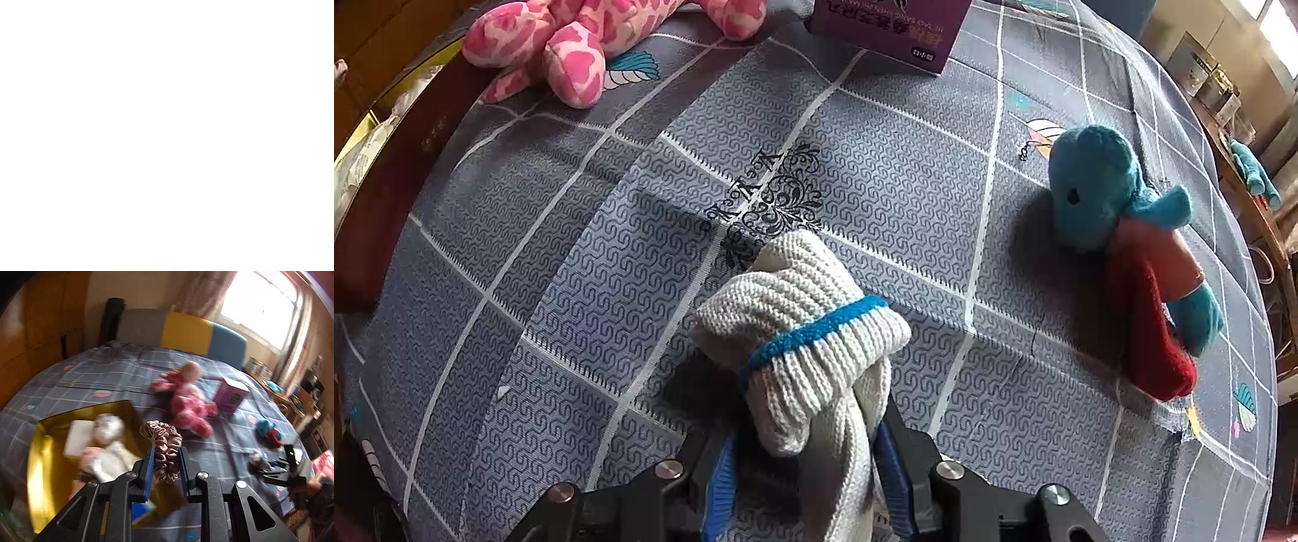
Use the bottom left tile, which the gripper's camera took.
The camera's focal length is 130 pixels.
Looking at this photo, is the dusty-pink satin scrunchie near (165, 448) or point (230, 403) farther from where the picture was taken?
point (230, 403)
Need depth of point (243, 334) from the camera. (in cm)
99.7 centimetres
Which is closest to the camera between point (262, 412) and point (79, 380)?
point (79, 380)
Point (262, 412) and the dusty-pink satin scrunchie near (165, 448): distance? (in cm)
67.1 centimetres
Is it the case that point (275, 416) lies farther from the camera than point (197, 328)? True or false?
false
